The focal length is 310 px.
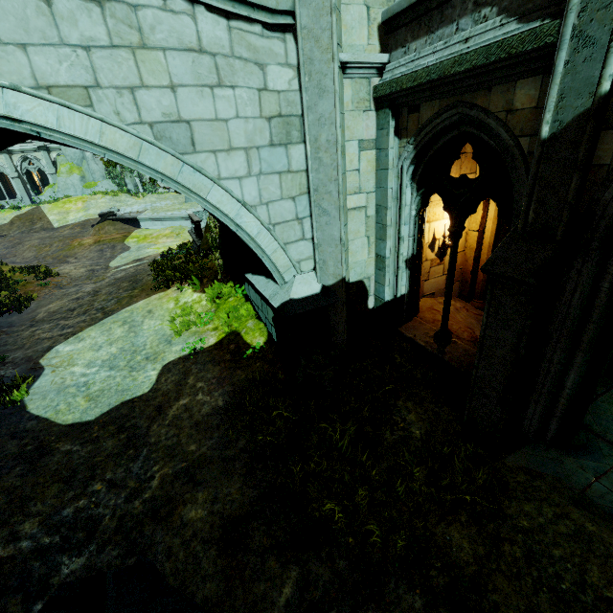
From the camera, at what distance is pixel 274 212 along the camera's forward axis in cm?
566

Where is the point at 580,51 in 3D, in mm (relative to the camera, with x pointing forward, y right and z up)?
(2830, 2534, 2357)

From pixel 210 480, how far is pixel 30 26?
649 centimetres

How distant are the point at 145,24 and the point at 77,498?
699 centimetres

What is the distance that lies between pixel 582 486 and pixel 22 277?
20.6 m

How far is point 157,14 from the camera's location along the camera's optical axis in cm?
402

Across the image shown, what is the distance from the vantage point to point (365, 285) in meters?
6.92

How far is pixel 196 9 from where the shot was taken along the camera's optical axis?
4.17 meters

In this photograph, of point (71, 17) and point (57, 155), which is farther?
point (57, 155)

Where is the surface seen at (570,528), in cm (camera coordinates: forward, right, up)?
(354, 305, -256)

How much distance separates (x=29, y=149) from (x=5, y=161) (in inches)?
96.1

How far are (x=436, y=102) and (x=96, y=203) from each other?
33.8m

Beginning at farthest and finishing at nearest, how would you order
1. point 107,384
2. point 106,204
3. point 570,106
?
1. point 106,204
2. point 107,384
3. point 570,106

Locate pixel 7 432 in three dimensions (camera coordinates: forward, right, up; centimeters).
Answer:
(602, -588, -248)

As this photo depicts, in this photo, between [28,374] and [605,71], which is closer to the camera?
[605,71]

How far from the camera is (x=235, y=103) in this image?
4.77 meters

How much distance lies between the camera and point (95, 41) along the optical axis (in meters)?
3.87

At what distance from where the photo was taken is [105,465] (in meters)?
5.42

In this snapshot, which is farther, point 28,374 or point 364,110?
point 28,374

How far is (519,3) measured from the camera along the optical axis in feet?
11.0

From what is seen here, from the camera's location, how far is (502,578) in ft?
10.8

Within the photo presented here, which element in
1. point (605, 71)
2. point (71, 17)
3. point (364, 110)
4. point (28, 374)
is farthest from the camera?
point (28, 374)

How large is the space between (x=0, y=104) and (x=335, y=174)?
446 centimetres
